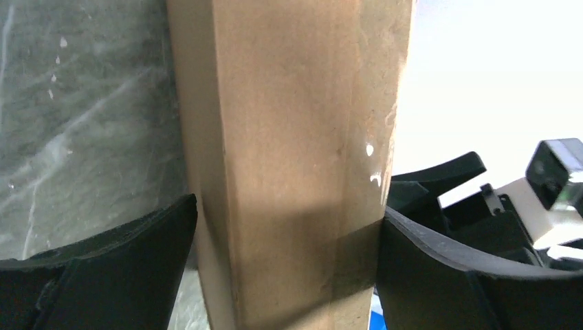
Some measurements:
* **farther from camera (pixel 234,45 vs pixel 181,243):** pixel 181,243
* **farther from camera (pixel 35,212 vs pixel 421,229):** pixel 35,212
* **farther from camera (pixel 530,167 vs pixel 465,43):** pixel 465,43
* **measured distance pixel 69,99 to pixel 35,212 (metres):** 0.069
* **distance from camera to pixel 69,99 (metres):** 0.175
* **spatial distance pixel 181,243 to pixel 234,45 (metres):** 0.091
